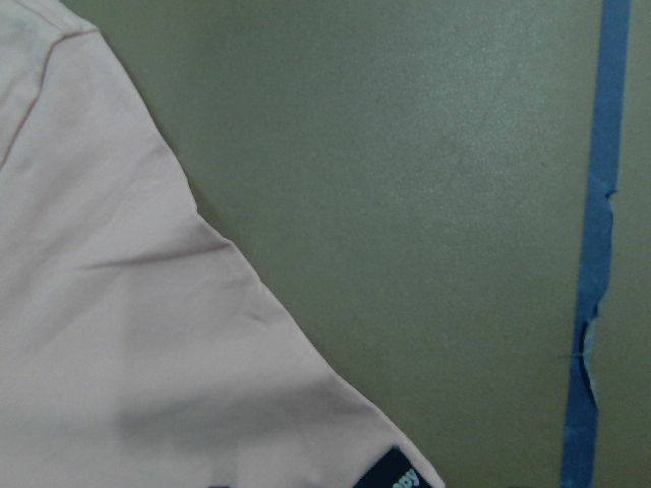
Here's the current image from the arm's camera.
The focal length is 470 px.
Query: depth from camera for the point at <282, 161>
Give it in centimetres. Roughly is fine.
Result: 17
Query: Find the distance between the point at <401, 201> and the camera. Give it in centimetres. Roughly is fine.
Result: 17
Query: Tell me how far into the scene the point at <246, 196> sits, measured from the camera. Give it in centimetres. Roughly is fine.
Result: 17
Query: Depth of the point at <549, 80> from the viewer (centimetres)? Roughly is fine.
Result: 17
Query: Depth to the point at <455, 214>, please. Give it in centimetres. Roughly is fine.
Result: 17
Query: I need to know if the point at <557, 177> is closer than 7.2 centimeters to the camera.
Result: No.
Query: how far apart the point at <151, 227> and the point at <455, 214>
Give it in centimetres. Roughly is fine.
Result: 11
